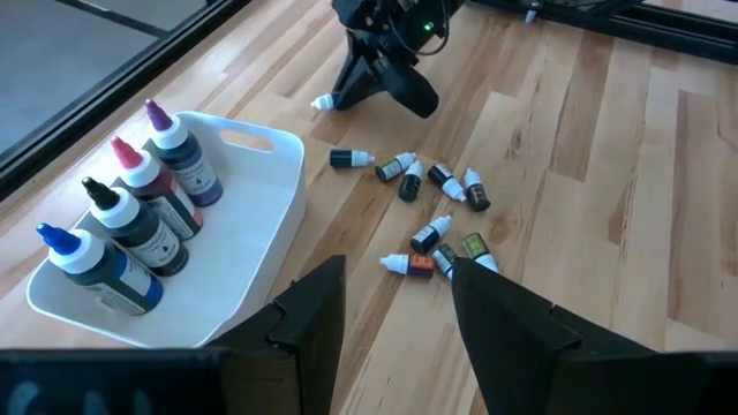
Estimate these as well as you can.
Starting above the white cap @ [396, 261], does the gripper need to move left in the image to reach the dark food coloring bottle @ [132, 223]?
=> yes
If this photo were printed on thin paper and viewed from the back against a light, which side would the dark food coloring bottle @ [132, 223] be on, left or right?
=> right
